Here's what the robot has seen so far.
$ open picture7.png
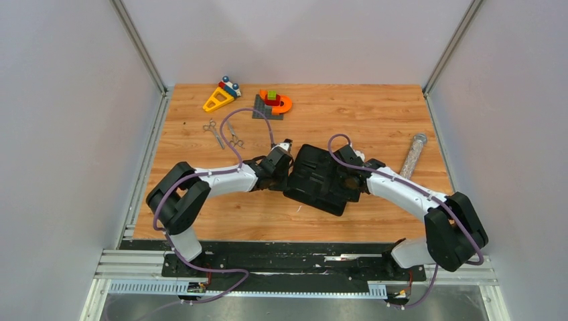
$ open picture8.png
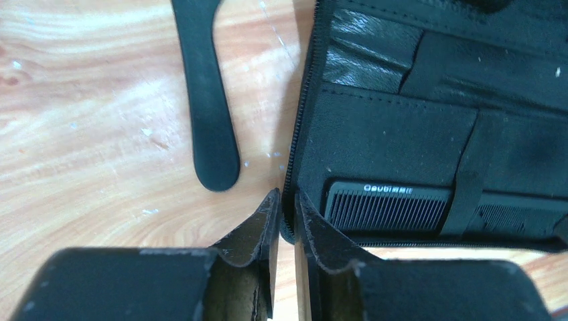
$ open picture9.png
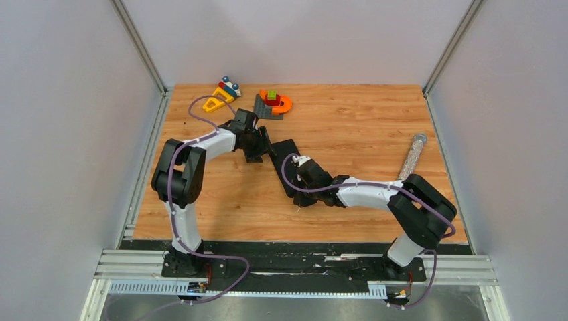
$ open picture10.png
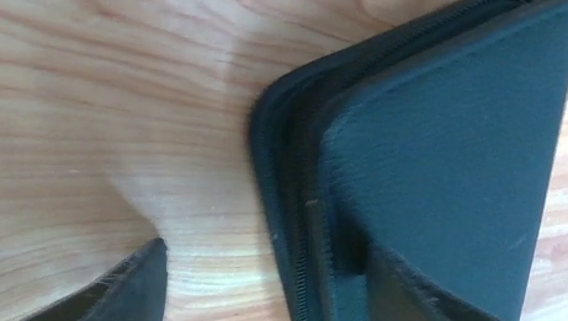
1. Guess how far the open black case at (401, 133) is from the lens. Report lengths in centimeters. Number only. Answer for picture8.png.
15.2
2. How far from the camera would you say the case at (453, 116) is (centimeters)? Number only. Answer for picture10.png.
15.7
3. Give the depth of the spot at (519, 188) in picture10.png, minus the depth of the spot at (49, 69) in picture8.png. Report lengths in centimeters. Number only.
8.5
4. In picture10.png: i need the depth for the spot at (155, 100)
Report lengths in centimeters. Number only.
13.0
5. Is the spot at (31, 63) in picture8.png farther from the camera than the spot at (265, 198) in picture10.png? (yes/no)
no
